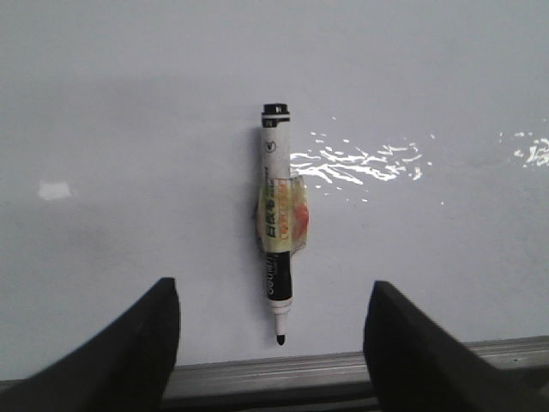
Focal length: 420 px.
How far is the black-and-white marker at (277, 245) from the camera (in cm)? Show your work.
True size ~ 13.6 cm
Edge pixels: (275, 104), (279, 343)
Size in the image = sqrt((279 - 275)**2 + (343 - 104)**2) = 239 px
Distance = focal length * true size / size in the image = 420 * 13.6 / 239 = 23.9 cm
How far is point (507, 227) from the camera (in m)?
0.263
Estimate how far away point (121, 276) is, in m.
0.252
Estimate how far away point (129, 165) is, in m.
0.245
